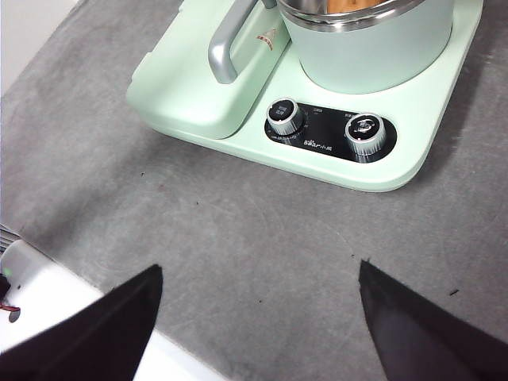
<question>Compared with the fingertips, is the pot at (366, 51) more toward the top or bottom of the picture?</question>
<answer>top</answer>
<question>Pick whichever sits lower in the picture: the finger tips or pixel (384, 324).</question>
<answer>pixel (384, 324)</answer>
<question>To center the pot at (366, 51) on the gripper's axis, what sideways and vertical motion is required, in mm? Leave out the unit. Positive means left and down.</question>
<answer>[-89, -71]</answer>
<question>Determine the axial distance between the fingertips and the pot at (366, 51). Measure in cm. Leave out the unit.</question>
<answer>22.3</answer>
